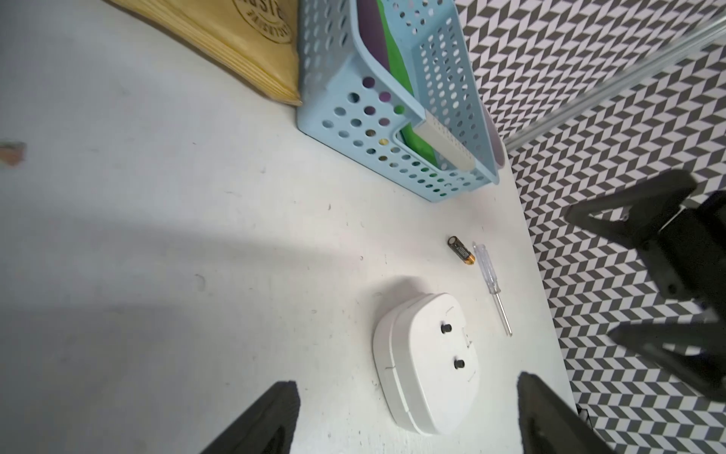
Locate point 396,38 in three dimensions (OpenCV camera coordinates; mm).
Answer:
(33, -285, 392)

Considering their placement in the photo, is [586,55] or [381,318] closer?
[381,318]

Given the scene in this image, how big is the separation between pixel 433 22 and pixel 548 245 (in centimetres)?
59.1

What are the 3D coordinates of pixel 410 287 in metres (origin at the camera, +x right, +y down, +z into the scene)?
(0.037, 0.051, 0.266)

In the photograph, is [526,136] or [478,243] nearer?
[478,243]

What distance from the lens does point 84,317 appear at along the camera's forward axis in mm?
102

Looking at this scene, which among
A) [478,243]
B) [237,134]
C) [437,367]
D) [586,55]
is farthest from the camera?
[586,55]

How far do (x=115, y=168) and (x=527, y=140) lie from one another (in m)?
0.893

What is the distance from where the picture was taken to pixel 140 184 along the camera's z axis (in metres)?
0.126

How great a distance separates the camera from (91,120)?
12.1cm

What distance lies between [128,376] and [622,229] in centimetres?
34.8

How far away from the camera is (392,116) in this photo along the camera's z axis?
0.188 m

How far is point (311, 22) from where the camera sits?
19.8 centimetres

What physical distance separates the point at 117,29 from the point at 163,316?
0.148 m

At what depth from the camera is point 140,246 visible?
120mm

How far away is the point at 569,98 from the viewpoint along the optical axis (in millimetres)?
678

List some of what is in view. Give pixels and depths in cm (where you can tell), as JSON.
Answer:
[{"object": "alarm", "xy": [426, 362], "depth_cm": 18.9}, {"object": "clear-handled screwdriver", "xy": [490, 286]}, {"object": "battery", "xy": [460, 250], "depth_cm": 35.1}]

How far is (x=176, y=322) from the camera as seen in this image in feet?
0.398
